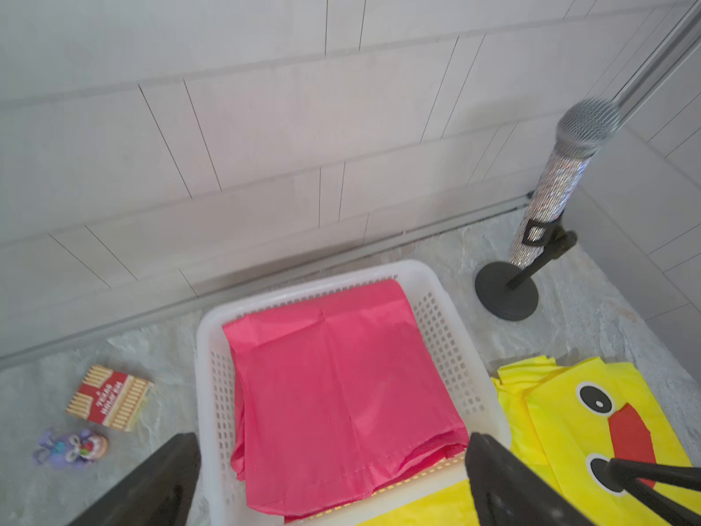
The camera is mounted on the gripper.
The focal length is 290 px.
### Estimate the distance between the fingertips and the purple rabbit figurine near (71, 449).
roughly 448mm

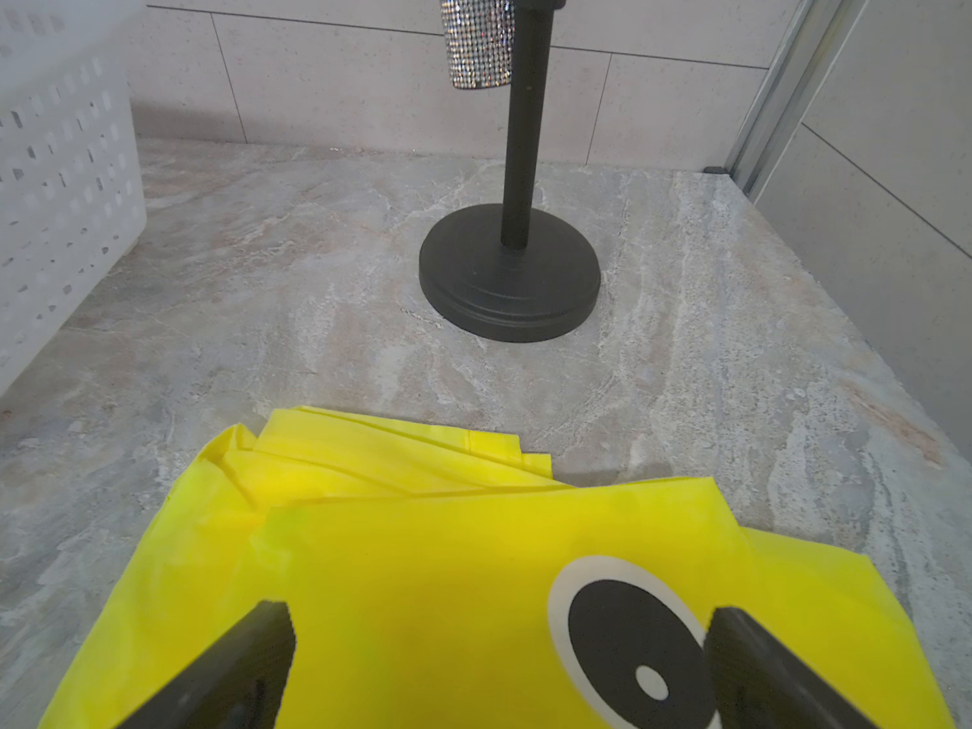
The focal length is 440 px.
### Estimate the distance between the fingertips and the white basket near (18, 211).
roughly 230mm

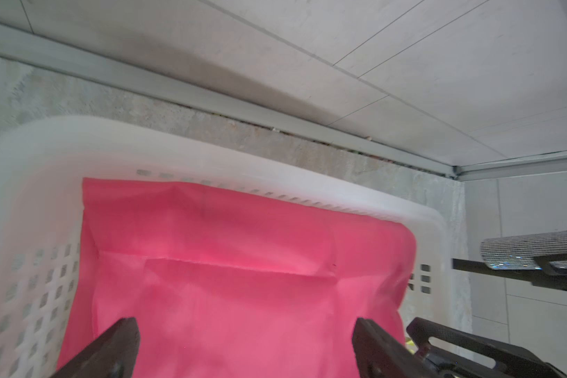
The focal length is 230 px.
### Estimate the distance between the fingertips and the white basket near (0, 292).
roughly 88mm

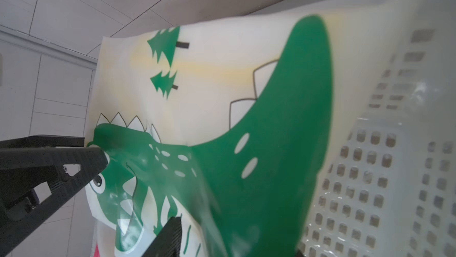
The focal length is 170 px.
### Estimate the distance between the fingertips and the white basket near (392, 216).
roughly 145mm

